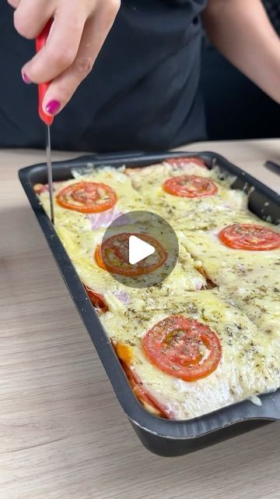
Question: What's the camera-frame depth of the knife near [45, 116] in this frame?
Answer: 739 millimetres

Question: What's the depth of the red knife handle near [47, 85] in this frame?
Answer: 738 millimetres

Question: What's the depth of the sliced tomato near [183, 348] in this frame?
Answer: 689 millimetres

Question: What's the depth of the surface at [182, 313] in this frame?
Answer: 738 millimetres

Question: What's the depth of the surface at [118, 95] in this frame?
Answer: 1101 millimetres

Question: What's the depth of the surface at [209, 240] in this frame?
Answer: 878 millimetres

